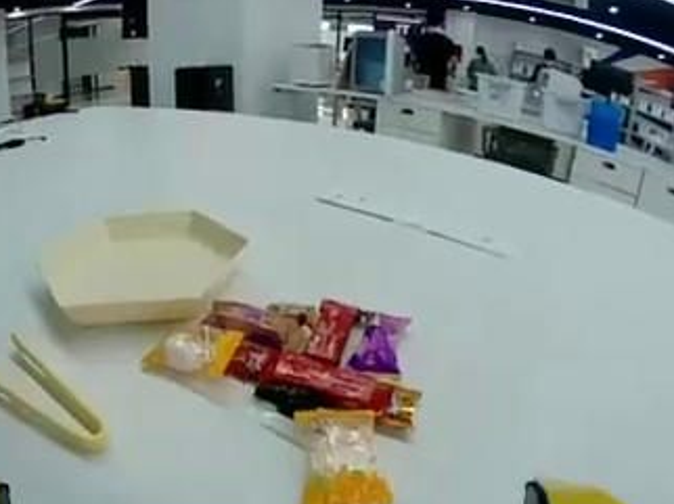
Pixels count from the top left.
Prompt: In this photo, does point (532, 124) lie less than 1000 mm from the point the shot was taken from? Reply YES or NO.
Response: NO

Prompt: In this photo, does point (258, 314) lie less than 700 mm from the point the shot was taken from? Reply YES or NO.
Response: YES

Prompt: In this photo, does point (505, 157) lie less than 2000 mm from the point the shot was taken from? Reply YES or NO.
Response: NO

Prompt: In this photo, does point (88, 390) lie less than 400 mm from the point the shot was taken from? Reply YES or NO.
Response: YES

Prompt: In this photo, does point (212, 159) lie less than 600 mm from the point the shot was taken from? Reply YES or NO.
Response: NO

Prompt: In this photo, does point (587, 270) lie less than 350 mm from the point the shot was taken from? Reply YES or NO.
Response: NO

